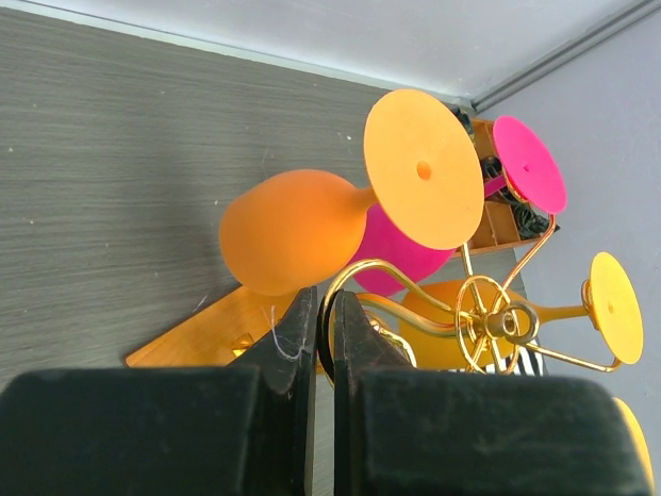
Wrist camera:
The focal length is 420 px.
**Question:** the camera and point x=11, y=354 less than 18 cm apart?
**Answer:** No.

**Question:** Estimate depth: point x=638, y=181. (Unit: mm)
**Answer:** 741

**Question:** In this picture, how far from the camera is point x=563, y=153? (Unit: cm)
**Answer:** 83.4

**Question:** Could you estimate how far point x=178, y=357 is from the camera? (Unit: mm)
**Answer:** 408

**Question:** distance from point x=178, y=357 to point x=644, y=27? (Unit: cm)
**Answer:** 90.1

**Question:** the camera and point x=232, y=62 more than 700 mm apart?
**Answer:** No.

